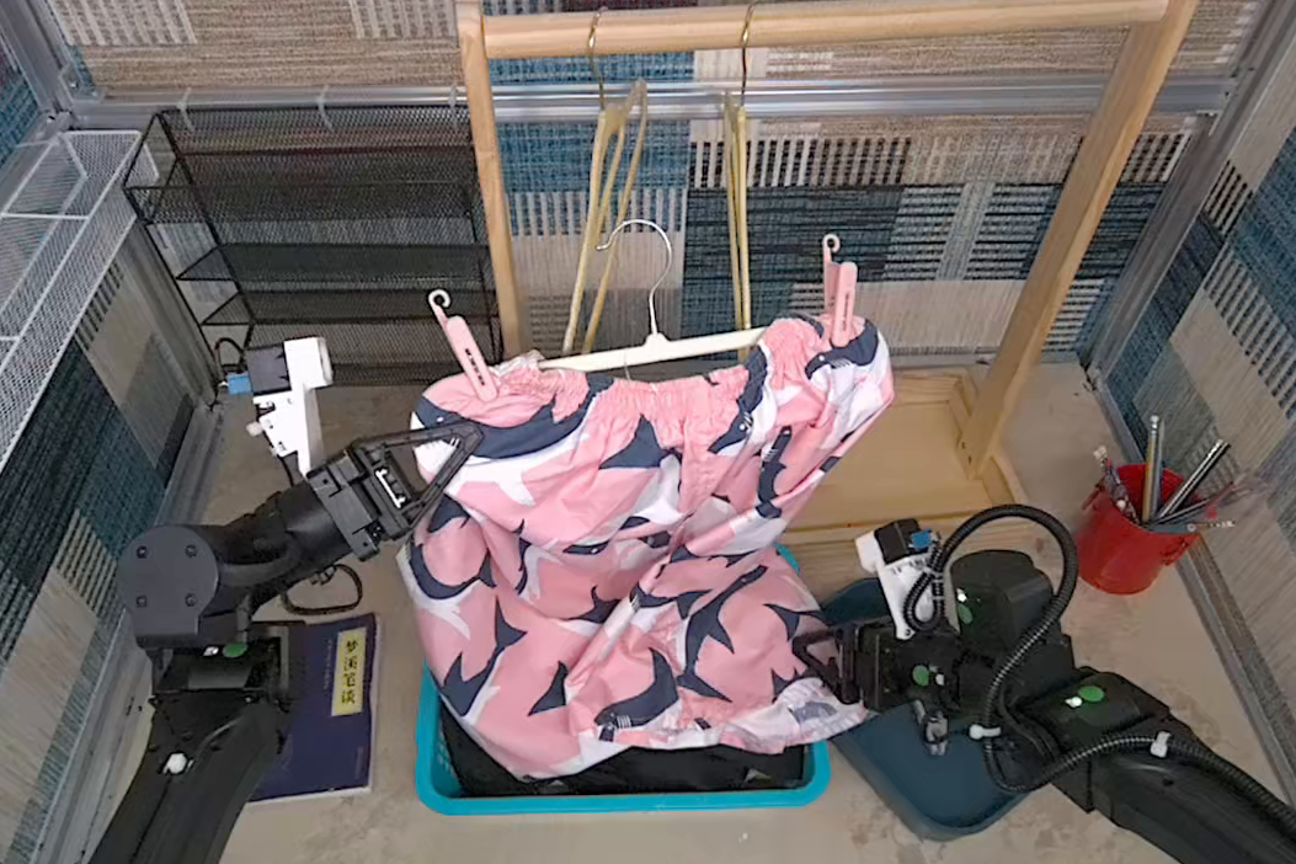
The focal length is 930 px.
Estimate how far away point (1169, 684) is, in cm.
94.5
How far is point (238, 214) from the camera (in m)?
1.080
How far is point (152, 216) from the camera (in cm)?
90.8
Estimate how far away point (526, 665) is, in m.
0.772
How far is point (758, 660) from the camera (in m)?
0.825
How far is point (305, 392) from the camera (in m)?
0.586
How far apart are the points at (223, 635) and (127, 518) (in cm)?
63.6
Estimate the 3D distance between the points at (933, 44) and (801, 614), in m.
0.587
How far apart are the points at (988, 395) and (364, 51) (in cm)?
73.5
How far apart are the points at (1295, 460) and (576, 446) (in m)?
0.755
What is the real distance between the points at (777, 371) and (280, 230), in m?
0.710
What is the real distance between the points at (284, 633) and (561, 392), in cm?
23.4
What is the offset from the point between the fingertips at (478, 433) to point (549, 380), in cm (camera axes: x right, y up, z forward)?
4.8, 3.5, -0.6
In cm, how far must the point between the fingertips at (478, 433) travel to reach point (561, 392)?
6.2
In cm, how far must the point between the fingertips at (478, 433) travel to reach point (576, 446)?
6.6
